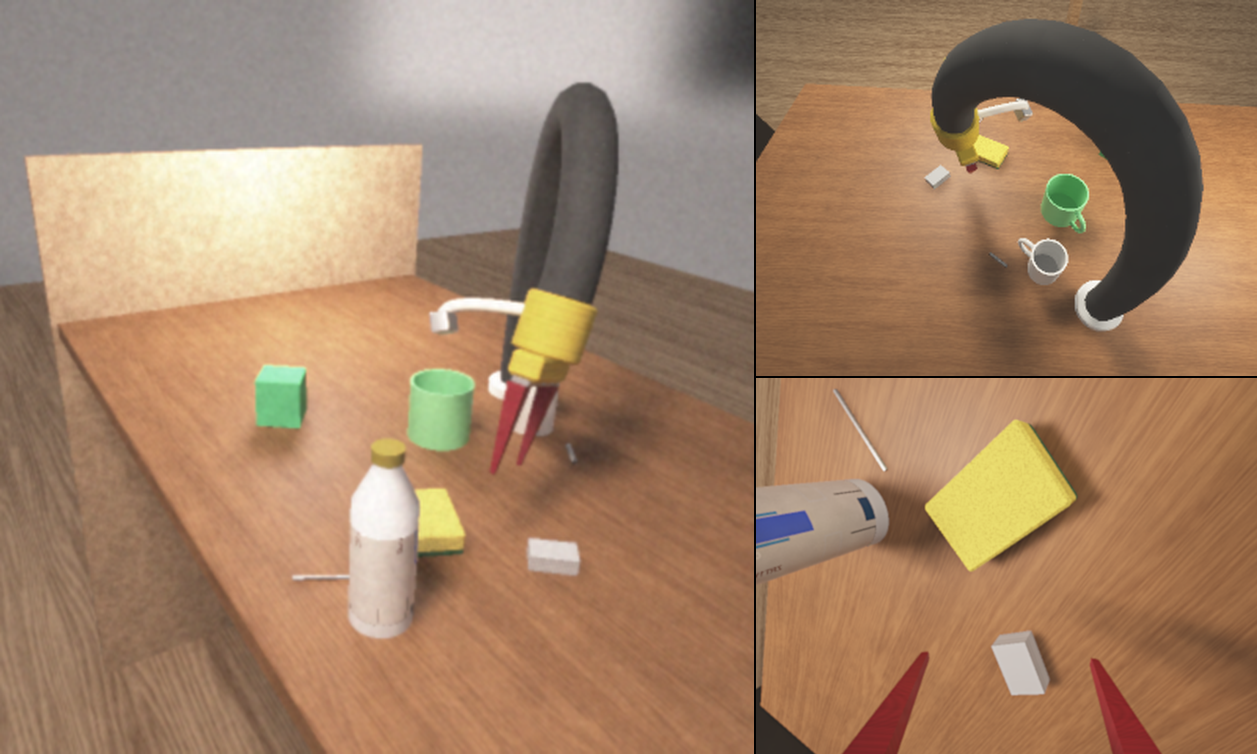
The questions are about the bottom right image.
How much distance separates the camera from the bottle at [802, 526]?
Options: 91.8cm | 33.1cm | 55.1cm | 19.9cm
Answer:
19.9cm
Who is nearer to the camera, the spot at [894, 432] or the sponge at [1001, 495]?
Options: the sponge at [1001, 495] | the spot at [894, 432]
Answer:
the sponge at [1001, 495]
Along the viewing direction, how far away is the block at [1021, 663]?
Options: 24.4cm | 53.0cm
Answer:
24.4cm
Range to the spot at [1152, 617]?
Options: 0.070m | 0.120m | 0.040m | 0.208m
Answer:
0.208m
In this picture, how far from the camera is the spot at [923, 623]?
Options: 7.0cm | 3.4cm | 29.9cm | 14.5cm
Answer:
29.9cm
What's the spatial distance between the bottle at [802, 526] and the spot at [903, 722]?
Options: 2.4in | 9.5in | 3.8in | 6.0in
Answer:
6.0in
